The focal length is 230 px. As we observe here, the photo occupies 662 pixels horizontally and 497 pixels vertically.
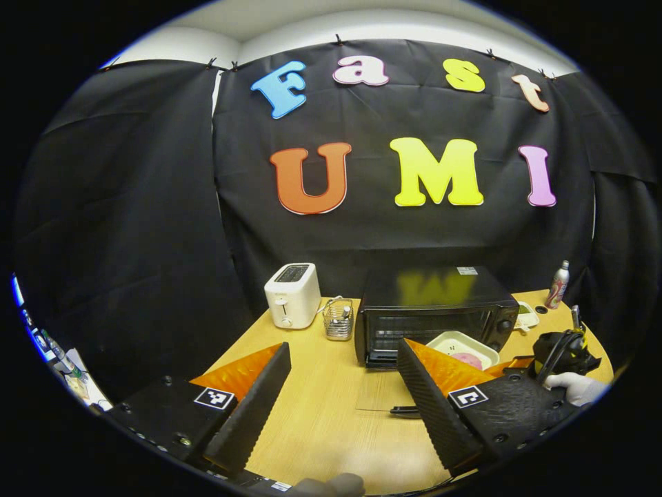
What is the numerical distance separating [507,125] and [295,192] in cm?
89.2

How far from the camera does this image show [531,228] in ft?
1.886

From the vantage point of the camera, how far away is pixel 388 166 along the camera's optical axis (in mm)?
675

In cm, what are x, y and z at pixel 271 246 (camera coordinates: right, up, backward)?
(-23.1, 0.8, -83.0)

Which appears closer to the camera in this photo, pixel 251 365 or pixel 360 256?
pixel 251 365

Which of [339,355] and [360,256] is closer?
[339,355]

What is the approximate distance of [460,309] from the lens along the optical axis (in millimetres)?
318

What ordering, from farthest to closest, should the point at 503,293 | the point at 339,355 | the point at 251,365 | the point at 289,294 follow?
the point at 289,294, the point at 339,355, the point at 503,293, the point at 251,365

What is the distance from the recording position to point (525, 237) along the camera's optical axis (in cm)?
59.4

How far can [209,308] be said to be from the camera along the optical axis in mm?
732

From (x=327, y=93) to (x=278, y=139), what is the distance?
0.281 meters

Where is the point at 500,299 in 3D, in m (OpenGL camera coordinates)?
(0.312, -0.107, -0.309)

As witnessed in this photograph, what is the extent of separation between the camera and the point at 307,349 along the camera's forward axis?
49.4 cm

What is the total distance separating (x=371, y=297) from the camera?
0.399 metres

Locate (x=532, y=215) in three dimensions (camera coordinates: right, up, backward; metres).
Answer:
(0.755, 0.154, -0.561)

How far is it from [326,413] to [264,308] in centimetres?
67.2

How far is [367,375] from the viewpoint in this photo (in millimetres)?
388

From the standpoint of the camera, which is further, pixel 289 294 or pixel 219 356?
pixel 219 356

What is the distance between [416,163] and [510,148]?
41.1 cm

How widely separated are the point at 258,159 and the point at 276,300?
592mm

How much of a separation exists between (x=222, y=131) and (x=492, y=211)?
1098mm

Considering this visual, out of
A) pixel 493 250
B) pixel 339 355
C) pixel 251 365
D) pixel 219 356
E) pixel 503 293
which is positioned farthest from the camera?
pixel 219 356

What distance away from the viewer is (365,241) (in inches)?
29.52
